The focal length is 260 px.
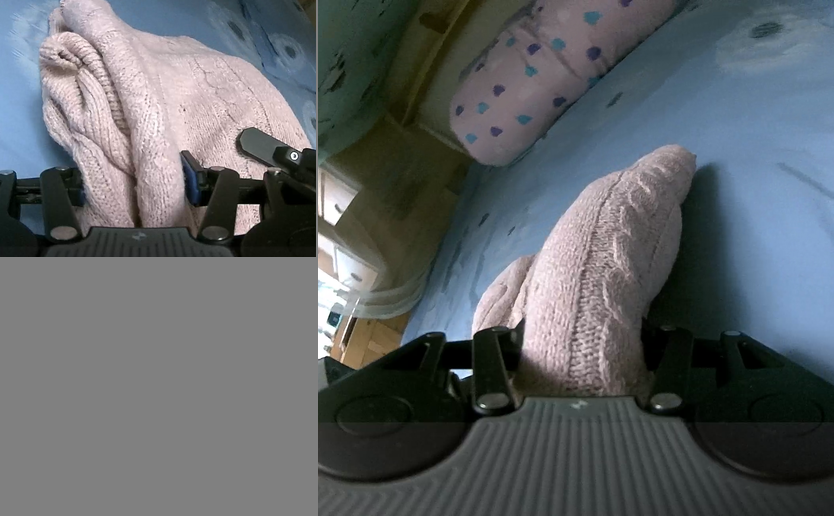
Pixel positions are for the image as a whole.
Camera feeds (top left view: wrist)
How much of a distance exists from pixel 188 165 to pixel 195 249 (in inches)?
2.95

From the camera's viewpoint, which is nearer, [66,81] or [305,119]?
[66,81]

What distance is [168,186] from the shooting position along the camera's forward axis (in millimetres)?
114

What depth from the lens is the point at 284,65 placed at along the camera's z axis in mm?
553

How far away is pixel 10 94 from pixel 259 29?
630 millimetres

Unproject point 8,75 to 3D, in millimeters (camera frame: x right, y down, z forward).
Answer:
(-121, -40, 179)

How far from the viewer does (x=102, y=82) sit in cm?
13.1

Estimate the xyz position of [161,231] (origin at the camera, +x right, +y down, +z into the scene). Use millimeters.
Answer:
(1, 28, 66)

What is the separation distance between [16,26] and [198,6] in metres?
0.376

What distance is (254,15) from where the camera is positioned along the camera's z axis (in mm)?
648

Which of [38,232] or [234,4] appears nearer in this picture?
[38,232]

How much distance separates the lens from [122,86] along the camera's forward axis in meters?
0.126

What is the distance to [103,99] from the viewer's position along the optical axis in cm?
12.9

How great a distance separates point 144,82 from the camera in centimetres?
12.7

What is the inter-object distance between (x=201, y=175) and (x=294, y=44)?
2.084ft

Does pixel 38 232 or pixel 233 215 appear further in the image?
pixel 38 232

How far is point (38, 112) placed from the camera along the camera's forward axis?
0.182m
